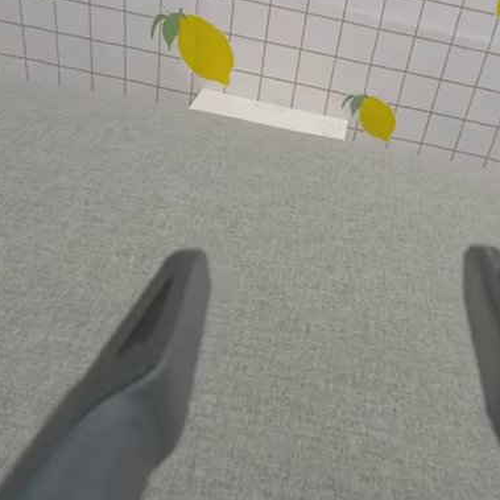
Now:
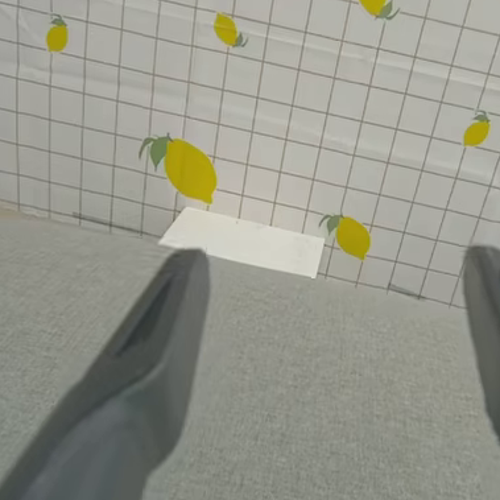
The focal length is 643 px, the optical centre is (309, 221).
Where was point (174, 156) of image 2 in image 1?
[188, 34]
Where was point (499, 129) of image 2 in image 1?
out of view
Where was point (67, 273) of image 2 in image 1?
[97, 132]
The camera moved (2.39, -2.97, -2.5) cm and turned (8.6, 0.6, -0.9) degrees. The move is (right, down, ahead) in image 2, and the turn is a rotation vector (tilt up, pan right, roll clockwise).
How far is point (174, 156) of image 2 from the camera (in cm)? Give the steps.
Match in image 1: (188, 34)
Lens distortion: small
Without the rotation = (188, 34) rotated by (-8.6, -0.6, 0.9) degrees = (187, 133)
Shift in y = 133 − 156 = -23 px
Pixels from centre = 133 − 221 = -88 px
Depth = (focal length × move down − pixels from centre × move ahead) / shift = (643 × (-2.97) − (-88) × (-2.5)) / (-23) = (-1909.71 − 220) / (-23) = -2129.71 / (-23) = 92.6 cm
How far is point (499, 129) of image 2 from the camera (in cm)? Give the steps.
Match in image 1: out of view, so can't triangulate
Estimated depth ≈ 85.7 cm
